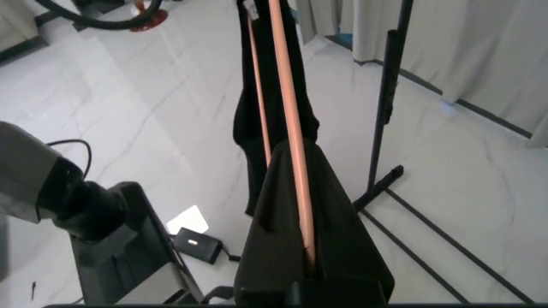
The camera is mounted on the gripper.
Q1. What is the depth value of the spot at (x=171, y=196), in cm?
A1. Roughly 137.2 cm.

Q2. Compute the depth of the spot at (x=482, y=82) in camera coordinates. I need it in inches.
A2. Roughly 49.5 in.

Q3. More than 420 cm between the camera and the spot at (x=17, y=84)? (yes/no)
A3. No.

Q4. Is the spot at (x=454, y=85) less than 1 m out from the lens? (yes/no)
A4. No.

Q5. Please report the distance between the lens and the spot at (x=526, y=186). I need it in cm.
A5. Roughly 108.9 cm.

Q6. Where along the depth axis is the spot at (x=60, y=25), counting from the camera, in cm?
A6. Roughly 311.7 cm.

